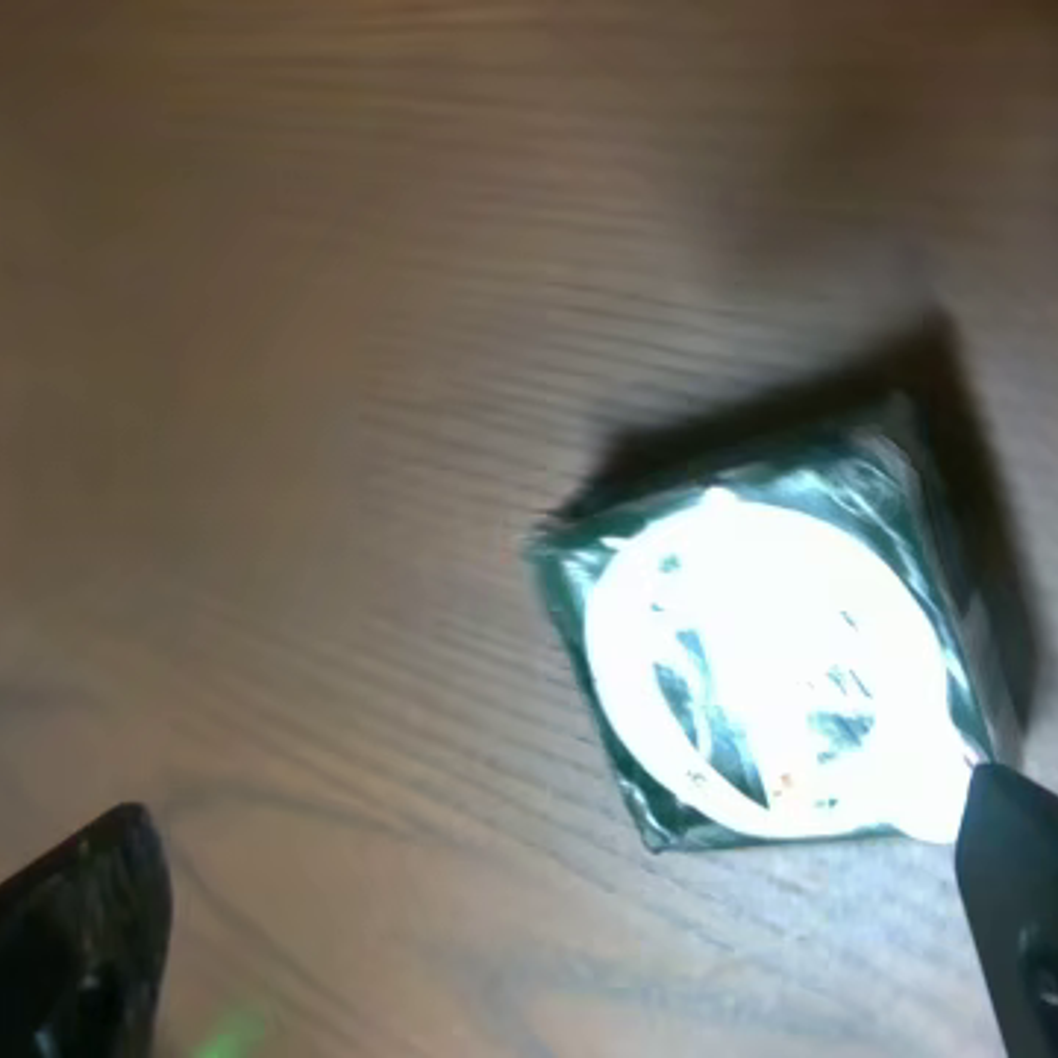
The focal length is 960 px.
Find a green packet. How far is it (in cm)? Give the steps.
Position in the image: (765, 606)
Edges: (717, 455), (832, 835)
Span in pixels = √((832 - 717)² + (835 - 455)²) = 397 px
Physical span ≈ 6.0 cm
Depth = focal length · physical span / span in pixels = 960 · 6.0 / 397 = 14.5 cm
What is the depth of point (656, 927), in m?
0.20
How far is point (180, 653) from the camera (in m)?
0.25
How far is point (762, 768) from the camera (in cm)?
14.6
